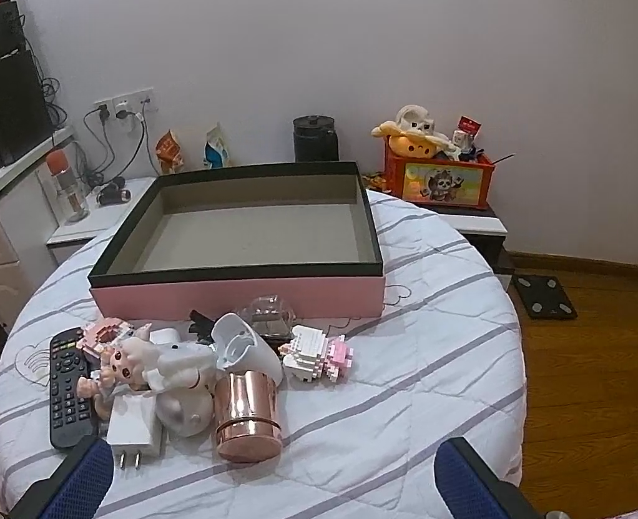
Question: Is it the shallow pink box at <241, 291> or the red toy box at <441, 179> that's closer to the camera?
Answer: shallow pink box

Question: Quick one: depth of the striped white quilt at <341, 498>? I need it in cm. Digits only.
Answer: 21.3

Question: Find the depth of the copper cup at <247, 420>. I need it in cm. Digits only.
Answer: 22.9

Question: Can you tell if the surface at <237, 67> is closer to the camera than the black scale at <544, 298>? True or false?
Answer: true

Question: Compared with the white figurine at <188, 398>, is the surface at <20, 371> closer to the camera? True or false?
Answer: false

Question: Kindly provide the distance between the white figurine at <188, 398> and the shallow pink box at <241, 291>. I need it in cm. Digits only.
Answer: 11.5

